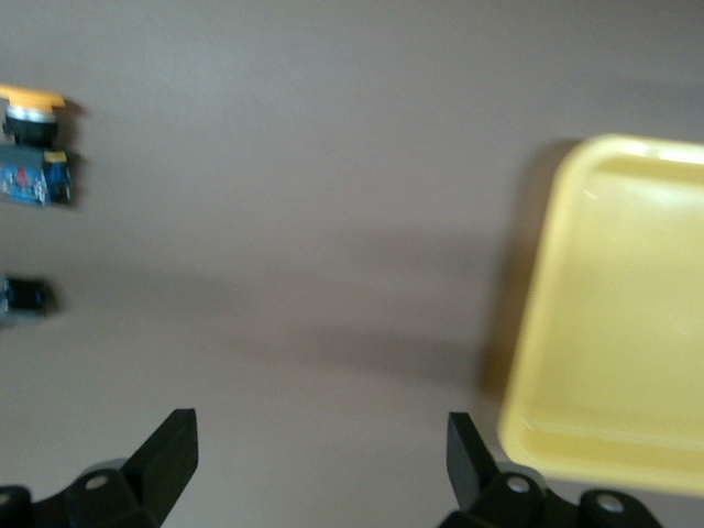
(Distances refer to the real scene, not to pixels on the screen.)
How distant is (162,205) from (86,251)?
2.99 inches

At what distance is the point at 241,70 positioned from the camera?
0.306 m

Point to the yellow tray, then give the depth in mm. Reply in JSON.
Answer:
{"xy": [616, 331], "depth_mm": 341}

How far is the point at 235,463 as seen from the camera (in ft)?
1.247

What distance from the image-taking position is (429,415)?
36.3 cm

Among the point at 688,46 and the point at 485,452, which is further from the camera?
the point at 688,46

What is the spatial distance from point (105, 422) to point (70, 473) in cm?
6.6

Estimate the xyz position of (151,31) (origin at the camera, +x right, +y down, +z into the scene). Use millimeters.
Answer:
(-146, -168, 302)

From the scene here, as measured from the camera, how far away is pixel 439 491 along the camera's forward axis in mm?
379

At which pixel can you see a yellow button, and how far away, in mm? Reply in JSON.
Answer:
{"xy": [33, 149], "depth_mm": 297}

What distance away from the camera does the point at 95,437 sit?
1.242 ft

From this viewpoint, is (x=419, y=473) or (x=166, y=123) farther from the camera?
(x=419, y=473)

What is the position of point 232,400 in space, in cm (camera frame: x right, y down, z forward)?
(-10.5, 11.7, 36.6)

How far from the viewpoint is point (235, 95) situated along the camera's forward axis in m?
0.310

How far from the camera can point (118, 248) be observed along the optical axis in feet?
1.111

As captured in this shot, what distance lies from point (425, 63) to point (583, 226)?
0.170 metres

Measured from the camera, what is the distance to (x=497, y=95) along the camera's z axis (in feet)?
0.999

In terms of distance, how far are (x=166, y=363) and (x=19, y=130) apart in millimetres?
203

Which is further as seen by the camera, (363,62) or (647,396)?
(647,396)
